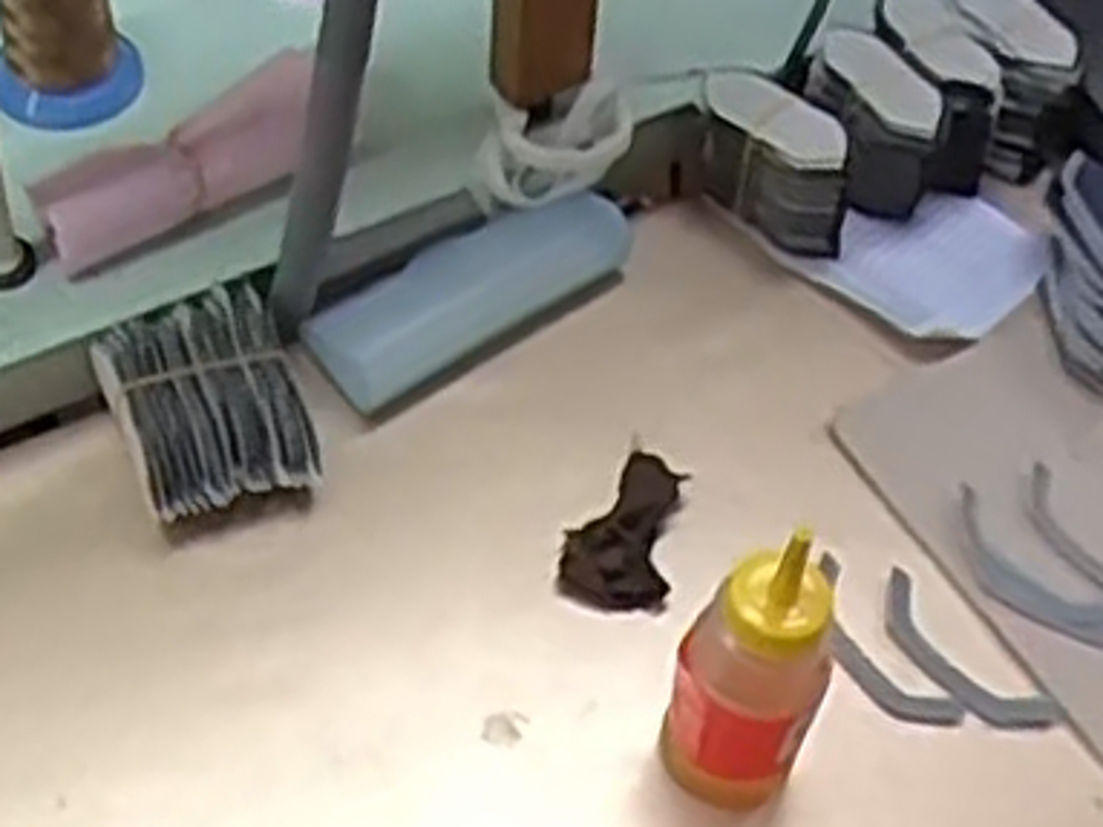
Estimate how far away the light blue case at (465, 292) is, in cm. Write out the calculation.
Edges: (329, 378), (620, 209)
Real span ≈ 15.0 cm
Apparent span = √((620 − 329)² + (378 − 209)²) = 337 px
Focal length ≈ 1710 px
Distance = focal length × real span / apparent span = 1710 × 15.0 / 337 = 76.1 cm
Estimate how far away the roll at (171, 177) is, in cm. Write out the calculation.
Edges: (47, 238), (308, 100)
Real span ≈ 13.0 cm
Apparent span = √((308 − 47)² + (238 − 100)²) = 295 px
Distance = focal length × real span / apparent span = 1710 × 13.0 / 295 = 75.4 cm
